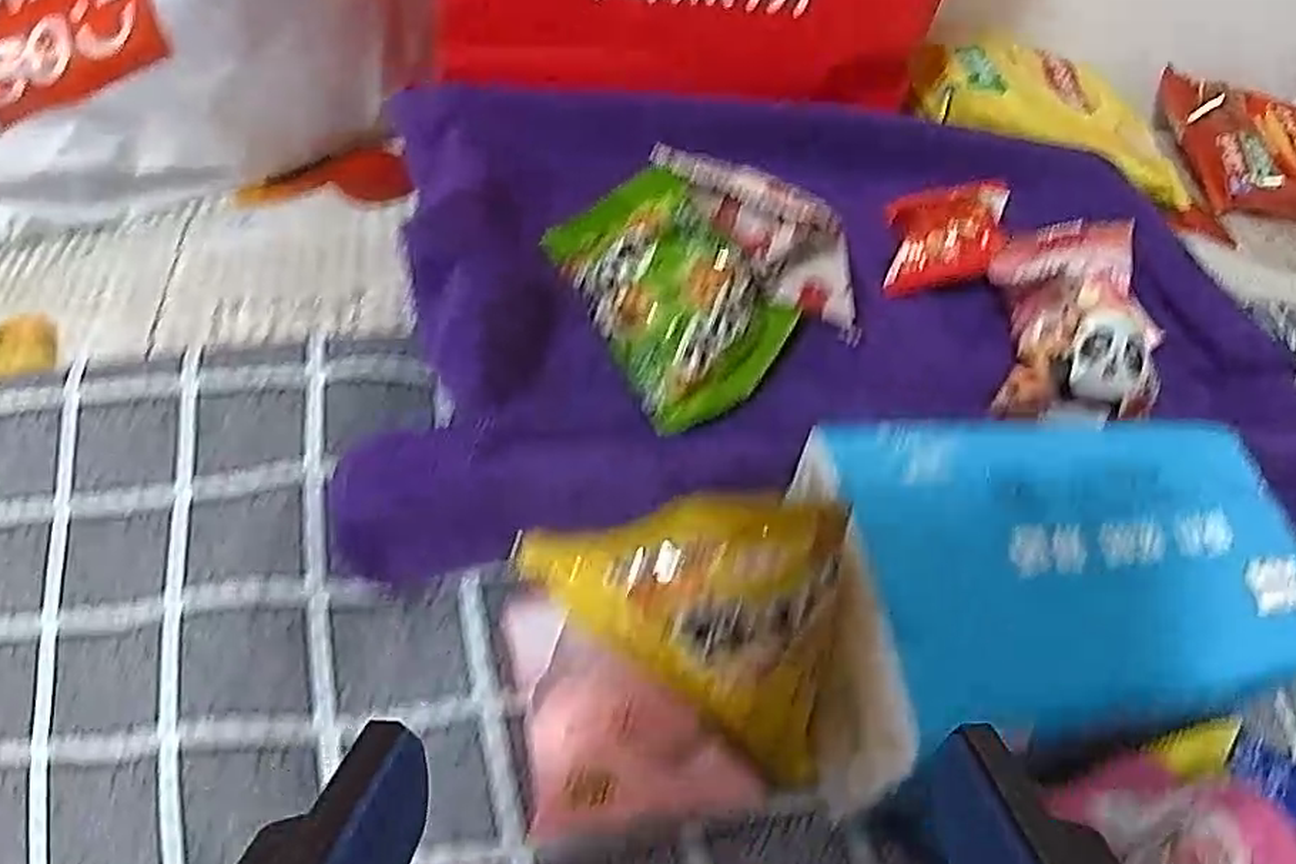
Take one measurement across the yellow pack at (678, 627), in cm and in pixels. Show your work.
Real size: about 6.0 cm
Edges: (562, 611), (833, 649)
Apparent size = sqrt((833 - 562)^2 + (649 - 611)^2) = 274 px
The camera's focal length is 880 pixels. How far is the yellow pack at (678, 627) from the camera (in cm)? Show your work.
Depth = focal length * real size / apparent size = 880 * 6.0 / 274 = 19.3 cm
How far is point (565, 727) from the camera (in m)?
0.20
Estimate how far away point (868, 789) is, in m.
0.19
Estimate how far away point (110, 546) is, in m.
0.22
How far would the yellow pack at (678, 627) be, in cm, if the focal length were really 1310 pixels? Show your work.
Depth = focal length * real size / apparent size = 1310 * 6.0 / 274 = 28.7 cm
